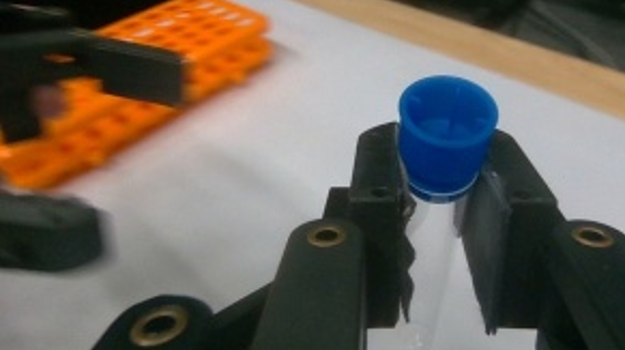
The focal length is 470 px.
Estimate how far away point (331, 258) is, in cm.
6.4
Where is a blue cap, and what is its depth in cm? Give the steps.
Location: (447, 110)
Endpoints: (444, 201), (450, 77)
Apparent span = √((450 − 444)² + (201 − 77)²) = 124 px
Physical span ≈ 2.3 cm
Depth = focal length × physical span / apparent span = 470 × 2.3 / 124 = 8.7 cm
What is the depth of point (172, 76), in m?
0.207
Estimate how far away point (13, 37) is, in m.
0.185
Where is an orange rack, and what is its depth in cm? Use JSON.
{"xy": [198, 26], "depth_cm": 43.5}
